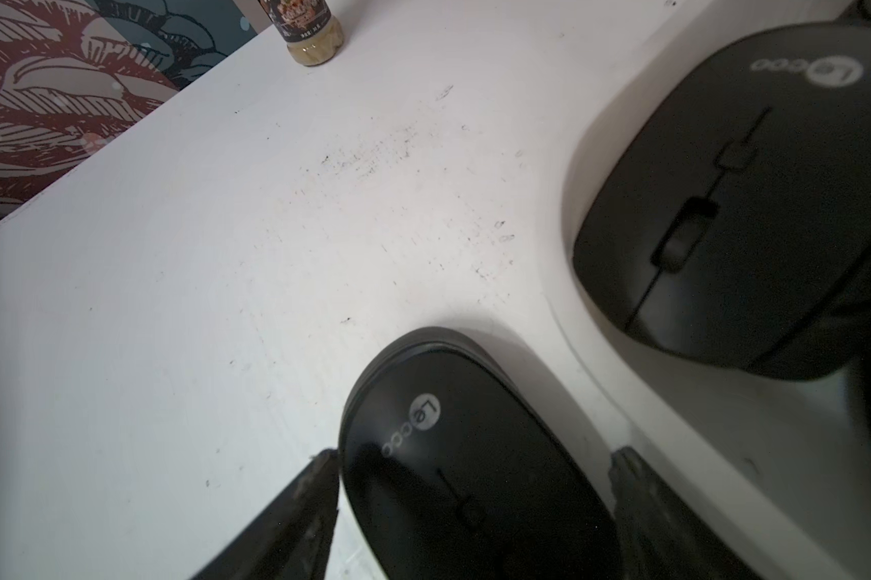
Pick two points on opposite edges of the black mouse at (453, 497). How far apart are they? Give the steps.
True size ≈ 5.7 cm
Edges: (371, 550), (552, 435)
Size in the image = √((552 − 371)² + (550 − 435)²) = 214 px
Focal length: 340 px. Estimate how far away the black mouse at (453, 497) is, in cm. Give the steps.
Depth = focal length × true size / size in the image = 340 × 5.7 / 214 = 9.1 cm
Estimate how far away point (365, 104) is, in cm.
21.0
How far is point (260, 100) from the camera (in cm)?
23.8
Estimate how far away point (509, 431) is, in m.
0.095
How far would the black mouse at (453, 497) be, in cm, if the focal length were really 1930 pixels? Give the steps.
Depth = focal length × true size / size in the image = 1930 × 5.7 / 214 = 51.4 cm
